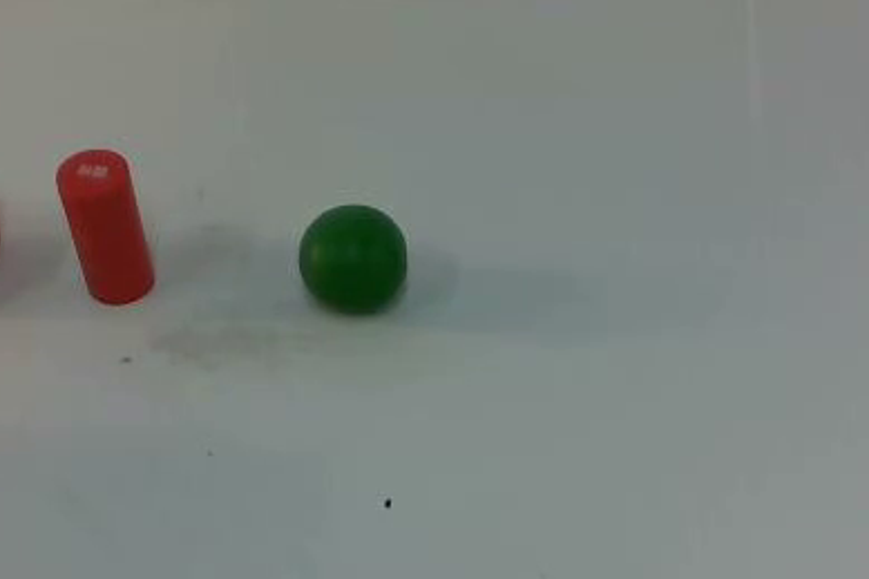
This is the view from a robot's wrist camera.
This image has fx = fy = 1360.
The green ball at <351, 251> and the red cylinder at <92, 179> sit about 0.105 m from each other.
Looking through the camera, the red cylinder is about 0.533 m away.
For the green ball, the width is 0.042 m.
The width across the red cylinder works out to 0.027 m.
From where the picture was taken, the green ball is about 0.540 m away.
